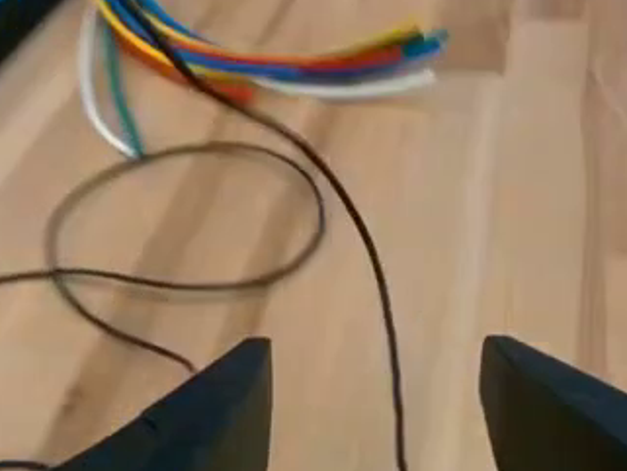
[request] The surface at (143,12): less than 20 cm from camera? Write 1 for yes and 0 for no.
[reply] 0
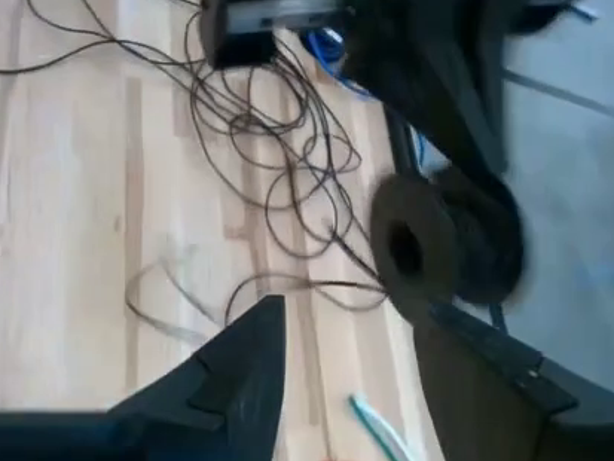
[request] The surface at (498,222): less than 11 cm from camera? Write 1 for yes and 0 for no.
[reply] 0
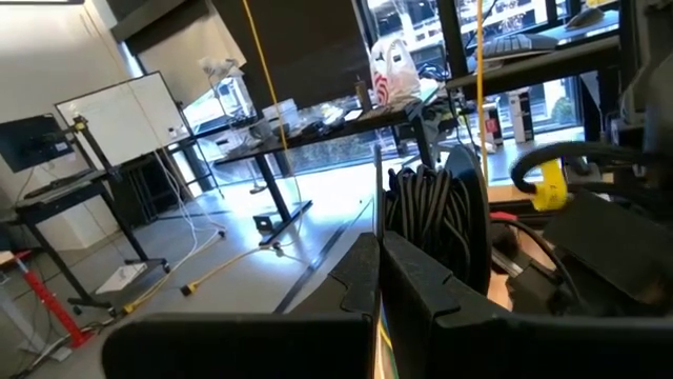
[request] The surface at (217,213): less than 600 cm from camera? Write 1 for yes and 0 for no.
[reply] 1
